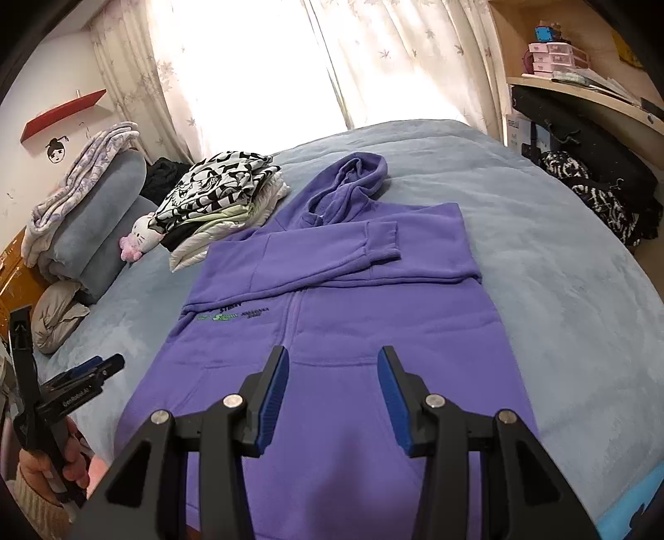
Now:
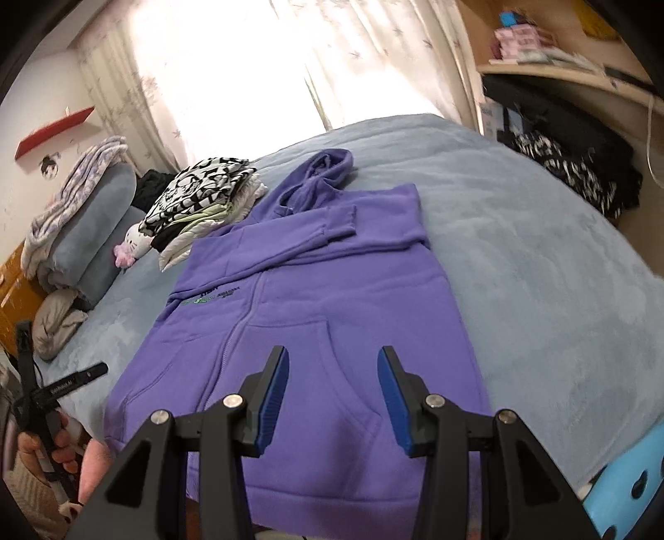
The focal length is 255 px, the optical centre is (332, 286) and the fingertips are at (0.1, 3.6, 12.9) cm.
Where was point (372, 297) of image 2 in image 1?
[426, 339]
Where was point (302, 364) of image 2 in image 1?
[350, 407]
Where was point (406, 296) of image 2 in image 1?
[464, 341]
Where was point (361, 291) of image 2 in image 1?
[413, 330]
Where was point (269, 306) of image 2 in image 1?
[307, 338]
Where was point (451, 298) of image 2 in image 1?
[508, 346]
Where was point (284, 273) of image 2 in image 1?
[323, 297]
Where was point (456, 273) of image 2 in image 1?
[508, 316]
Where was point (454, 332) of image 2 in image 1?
[514, 386]
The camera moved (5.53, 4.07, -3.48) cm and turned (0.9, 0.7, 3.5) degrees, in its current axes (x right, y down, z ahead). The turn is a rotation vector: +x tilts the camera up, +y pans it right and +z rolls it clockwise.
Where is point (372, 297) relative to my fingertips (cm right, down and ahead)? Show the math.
Same point in image 1: (426, 339)
Lens distortion: too large to triangulate
Estimated depth ≈ 28.2 cm
Right of the camera = (x − centre x) × depth / focal length = (372 − 332) × 28.2 / 255 = 4.4 cm
Down from the camera = (y − centre y) × depth / focal length = (297 − 286) × 28.2 / 255 = 1.2 cm
Offset = (right, down, depth) − fingertips = (4.4, 1.2, 28.2) − (0.1, 3.6, 12.9) = (4.3, -2.4, 15.3) cm
Between the fingers? no
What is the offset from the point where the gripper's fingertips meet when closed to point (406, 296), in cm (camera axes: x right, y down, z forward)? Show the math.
Same point in image 1: (464, 341)
Lens distortion: too large to triangulate
Estimated depth ≈ 26.4 cm
Right of the camera ≈ 7.9 cm
Down from the camera ≈ 1.1 cm
Offset = (right, down, depth) − fingertips = (7.9, 1.1, 26.4) − (0.1, 3.6, 12.9) = (7.8, -2.5, 13.5) cm
Between the fingers? no
